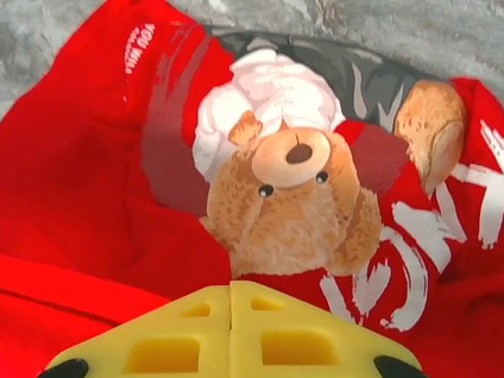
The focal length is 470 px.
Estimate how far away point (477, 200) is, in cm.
24.9
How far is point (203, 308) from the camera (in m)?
0.081
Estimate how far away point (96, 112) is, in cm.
39.6
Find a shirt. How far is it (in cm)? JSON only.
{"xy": [56, 178], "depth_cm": 38.0}
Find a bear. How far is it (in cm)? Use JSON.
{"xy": [298, 190], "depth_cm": 29.5}
